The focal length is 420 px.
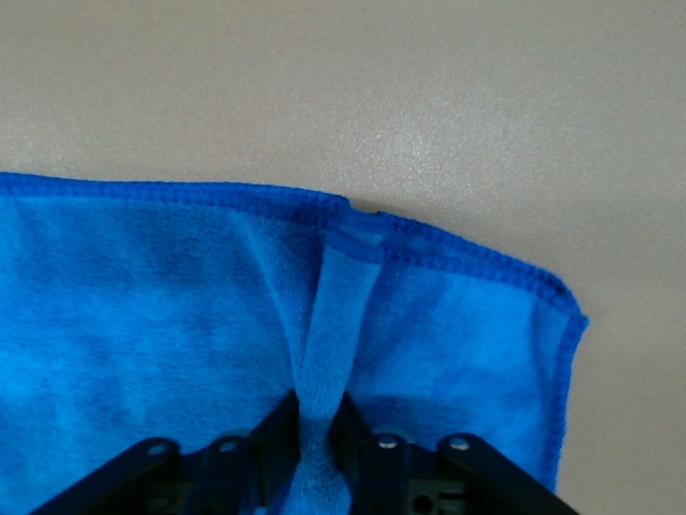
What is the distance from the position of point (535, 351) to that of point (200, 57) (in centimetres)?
15.0

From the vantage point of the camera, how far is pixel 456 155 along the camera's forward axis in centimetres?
13.8

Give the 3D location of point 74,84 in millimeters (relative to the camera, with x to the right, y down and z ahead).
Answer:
(-89, -58, 135)

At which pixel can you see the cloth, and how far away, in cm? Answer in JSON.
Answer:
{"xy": [327, 354], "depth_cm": 13.3}

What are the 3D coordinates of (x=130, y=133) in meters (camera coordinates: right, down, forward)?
(-0.072, -0.042, 0.138)

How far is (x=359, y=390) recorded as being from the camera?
5.74 inches

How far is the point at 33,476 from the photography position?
15.6 cm

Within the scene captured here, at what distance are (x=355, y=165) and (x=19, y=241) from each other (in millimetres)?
117

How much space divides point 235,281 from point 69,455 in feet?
0.309

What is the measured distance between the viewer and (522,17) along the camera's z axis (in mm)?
131

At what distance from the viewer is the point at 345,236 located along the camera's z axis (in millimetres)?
133

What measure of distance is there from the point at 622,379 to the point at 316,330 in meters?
0.113

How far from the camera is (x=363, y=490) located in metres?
0.089

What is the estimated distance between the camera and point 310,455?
132mm

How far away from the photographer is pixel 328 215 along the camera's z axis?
0.138 m
